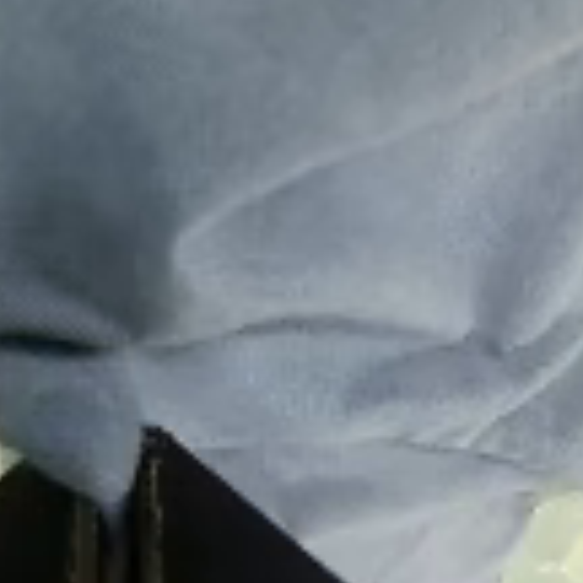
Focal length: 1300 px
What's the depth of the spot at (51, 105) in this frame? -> I'd say 14.4cm.
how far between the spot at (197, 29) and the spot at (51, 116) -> That's roughly 2.1cm.
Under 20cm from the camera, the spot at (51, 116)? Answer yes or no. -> Yes.
